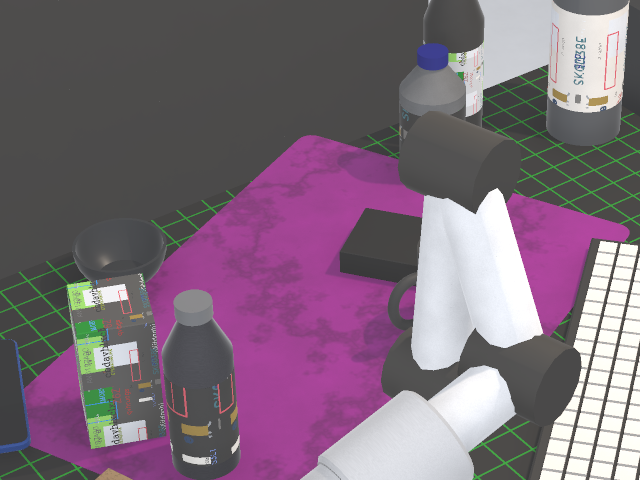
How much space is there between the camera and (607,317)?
5.442 ft

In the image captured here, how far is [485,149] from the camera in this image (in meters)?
1.238

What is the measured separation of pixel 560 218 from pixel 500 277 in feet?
1.899

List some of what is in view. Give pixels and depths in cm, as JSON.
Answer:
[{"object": "box", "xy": [117, 360], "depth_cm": 151.6}]

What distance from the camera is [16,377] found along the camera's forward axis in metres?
1.629

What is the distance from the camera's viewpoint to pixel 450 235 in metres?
1.263

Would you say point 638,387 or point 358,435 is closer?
point 358,435

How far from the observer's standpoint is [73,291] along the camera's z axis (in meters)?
1.538

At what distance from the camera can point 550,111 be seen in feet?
6.317

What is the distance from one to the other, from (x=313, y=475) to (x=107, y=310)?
0.353 metres

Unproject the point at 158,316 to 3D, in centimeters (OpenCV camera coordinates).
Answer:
(-14.6, 6.9, 170.7)

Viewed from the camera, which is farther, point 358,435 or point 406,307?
point 406,307

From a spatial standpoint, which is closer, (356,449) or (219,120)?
(356,449)

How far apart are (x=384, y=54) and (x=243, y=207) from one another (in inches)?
18.43

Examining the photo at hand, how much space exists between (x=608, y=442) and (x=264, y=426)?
0.935ft

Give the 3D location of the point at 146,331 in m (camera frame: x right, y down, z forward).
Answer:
(-0.139, 0.073, 1.506)

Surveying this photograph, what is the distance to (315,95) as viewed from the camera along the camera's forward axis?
2.214 metres

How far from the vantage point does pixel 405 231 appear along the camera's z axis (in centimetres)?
176.2
